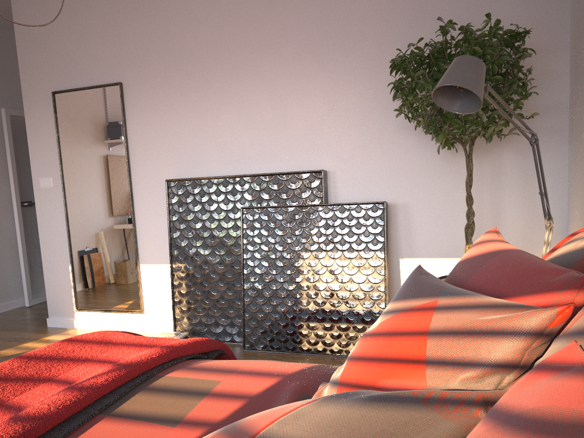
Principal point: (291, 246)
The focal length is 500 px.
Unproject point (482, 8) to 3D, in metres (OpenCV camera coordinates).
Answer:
(1.15, -1.44, 3.06)

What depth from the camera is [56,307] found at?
14.7ft

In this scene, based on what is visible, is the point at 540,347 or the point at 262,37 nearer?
the point at 540,347

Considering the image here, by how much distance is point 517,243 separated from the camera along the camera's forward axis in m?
3.18

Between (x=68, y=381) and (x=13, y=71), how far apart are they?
4985 mm

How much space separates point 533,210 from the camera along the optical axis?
312 cm

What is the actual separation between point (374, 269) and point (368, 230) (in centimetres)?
26

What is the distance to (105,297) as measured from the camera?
4.28 meters

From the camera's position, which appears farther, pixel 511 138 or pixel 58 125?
pixel 58 125

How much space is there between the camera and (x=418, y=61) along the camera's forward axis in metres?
2.81

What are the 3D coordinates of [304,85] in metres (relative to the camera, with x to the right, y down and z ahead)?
(0.09, -1.11, 3.48)

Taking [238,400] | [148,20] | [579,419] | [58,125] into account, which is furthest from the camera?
[58,125]

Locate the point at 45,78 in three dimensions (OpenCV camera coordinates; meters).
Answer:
(-2.04, -1.40, 4.18)

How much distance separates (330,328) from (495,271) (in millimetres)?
2114

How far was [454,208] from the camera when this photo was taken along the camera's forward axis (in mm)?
3272

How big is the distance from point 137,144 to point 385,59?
2004 mm

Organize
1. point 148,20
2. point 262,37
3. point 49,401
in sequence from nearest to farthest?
point 49,401 < point 262,37 < point 148,20

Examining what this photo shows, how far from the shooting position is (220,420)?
1385 millimetres

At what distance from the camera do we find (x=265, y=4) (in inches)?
138

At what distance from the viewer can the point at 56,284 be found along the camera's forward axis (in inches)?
175

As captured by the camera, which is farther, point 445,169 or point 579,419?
point 445,169

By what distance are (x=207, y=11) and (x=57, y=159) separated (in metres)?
1.79

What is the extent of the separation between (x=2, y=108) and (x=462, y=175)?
469 cm
